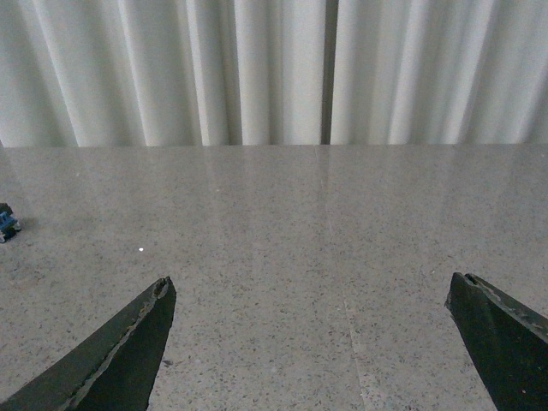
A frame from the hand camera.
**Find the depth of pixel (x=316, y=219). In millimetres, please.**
Roughly 441 mm.

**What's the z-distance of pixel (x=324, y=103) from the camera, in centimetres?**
Roughly 66.7 cm.

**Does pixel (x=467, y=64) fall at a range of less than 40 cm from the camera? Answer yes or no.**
No.

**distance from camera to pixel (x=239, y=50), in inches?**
Roughly 24.4 in.

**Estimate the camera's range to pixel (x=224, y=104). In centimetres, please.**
Roughly 68.7 cm.

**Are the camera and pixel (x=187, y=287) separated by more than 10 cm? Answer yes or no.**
Yes.

